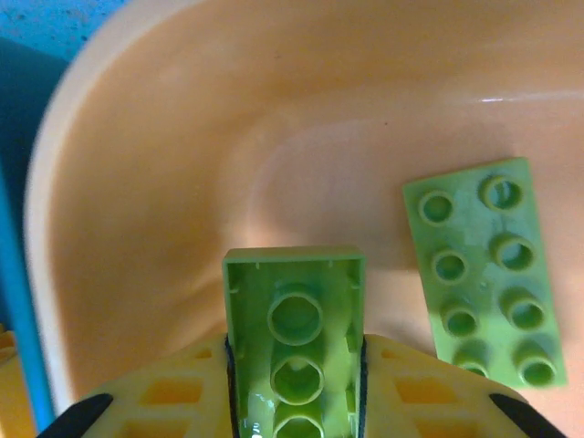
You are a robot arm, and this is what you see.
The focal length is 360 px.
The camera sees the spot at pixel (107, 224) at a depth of 81 millimetres.
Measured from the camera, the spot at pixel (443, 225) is 98 millimetres away.
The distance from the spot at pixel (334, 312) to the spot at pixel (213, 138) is 57 millimetres.
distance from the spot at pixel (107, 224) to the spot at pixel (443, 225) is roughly 86 millimetres
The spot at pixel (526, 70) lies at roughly 93 millimetres from the camera.
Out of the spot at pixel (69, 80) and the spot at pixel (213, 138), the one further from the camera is the spot at pixel (213, 138).
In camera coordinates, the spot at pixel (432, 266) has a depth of 100 millimetres.
